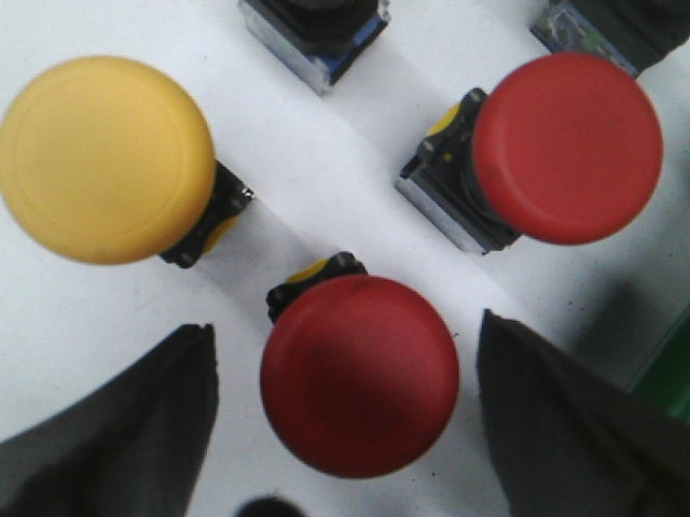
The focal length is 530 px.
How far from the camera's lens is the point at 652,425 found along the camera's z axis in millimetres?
74

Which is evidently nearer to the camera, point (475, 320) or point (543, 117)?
point (543, 117)

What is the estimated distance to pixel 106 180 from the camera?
0.10 metres

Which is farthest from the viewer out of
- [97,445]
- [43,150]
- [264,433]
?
[264,433]

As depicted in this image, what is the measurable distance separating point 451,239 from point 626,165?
0.08 metres

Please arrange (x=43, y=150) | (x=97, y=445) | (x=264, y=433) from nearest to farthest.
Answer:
1. (x=97, y=445)
2. (x=43, y=150)
3. (x=264, y=433)

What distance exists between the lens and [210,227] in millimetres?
134

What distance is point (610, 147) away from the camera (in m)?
0.10

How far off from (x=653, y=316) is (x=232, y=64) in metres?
0.17

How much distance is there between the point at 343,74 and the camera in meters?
0.16

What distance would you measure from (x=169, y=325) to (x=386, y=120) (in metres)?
0.10

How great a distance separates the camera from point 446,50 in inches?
7.07

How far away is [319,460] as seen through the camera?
9.9 cm

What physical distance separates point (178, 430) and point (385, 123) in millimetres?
118

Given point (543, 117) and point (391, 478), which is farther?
point (391, 478)

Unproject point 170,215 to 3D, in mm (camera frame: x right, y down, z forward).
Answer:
(-32, -3, 97)

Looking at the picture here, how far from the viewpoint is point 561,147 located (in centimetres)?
10.3

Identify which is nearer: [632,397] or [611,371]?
[632,397]

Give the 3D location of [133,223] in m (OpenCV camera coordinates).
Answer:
(-0.038, -0.002, 0.096)

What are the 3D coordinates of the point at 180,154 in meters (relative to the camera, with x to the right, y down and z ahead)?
(-0.030, -0.015, 0.097)

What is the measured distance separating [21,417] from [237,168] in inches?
3.98

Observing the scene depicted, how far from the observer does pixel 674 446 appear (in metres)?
0.07
